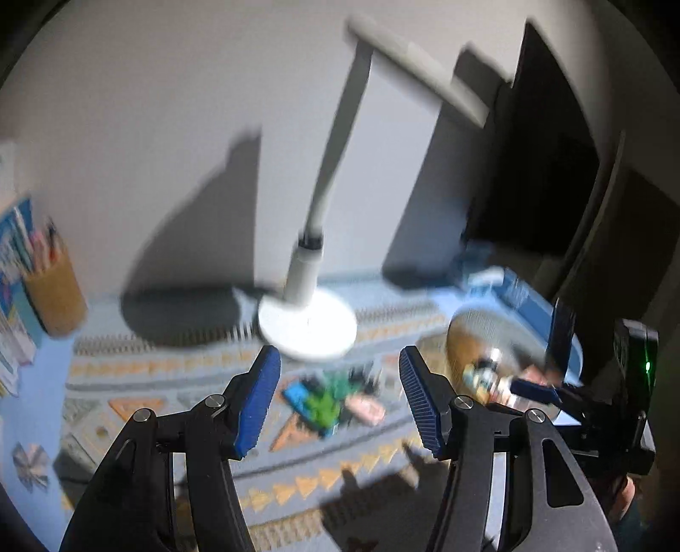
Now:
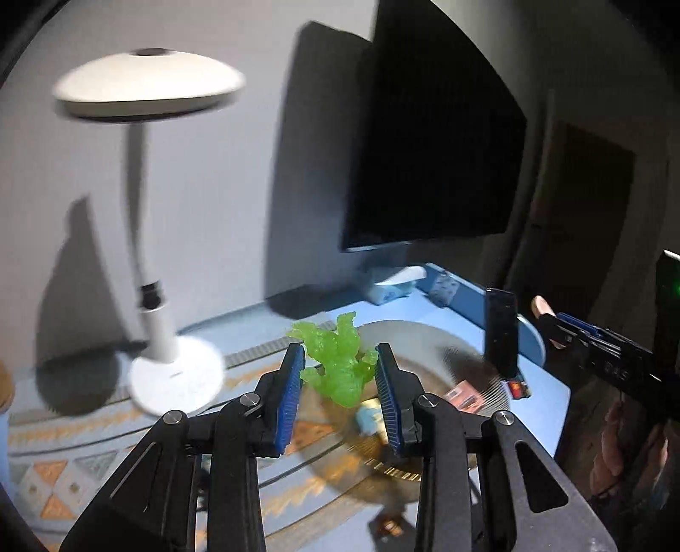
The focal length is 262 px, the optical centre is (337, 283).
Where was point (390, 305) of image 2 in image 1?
[473, 298]
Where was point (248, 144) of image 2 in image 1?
[411, 134]
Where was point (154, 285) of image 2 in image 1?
[319, 233]
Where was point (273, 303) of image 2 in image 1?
[386, 274]
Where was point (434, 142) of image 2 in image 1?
[538, 171]
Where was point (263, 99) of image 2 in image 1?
[428, 100]
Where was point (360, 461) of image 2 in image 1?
hidden
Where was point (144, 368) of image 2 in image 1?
[273, 309]
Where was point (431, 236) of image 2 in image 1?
[517, 247]
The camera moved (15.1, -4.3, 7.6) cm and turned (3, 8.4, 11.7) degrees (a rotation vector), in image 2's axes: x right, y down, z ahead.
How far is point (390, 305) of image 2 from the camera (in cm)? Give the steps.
In image 1: (473, 298)
Lens distortion: too large to triangulate
Estimated depth ~ 61.0 cm
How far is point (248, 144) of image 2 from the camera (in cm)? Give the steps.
In image 1: (411, 134)
Lens distortion: too large to triangulate
Estimated depth ~ 33.9 cm
